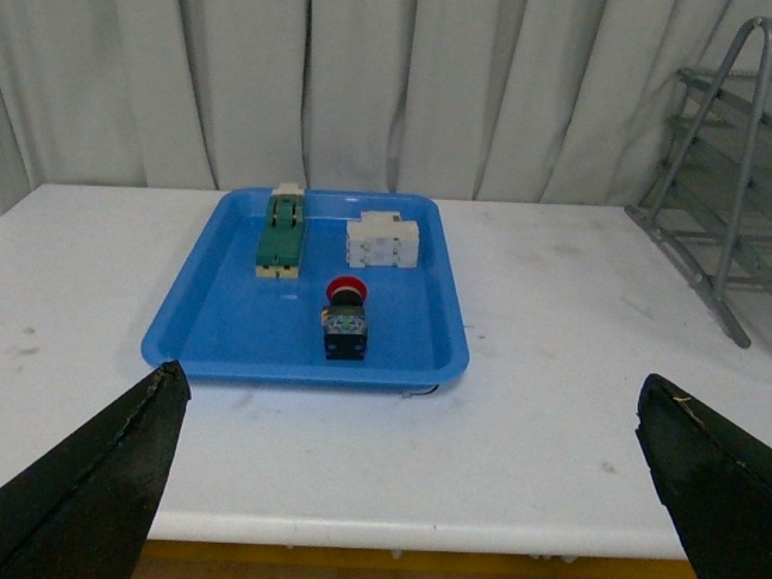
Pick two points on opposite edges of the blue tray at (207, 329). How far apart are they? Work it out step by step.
Actual span: about 26.2 cm
Edges: (176, 278), (456, 296)
Span in pixels = sqrt((456 - 176)^2 + (296 - 278)^2) = 281 px
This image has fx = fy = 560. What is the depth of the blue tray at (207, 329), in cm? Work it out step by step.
Distance = focal length * actual span / span in pixels = 560 * 26.2 / 281 = 52.2 cm
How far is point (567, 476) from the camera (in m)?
0.392
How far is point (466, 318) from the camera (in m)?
0.544
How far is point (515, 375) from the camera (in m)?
0.478
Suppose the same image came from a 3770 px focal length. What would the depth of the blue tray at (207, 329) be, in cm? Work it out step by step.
Distance = focal length * actual span / span in pixels = 3770 * 26.2 / 281 = 351.5 cm
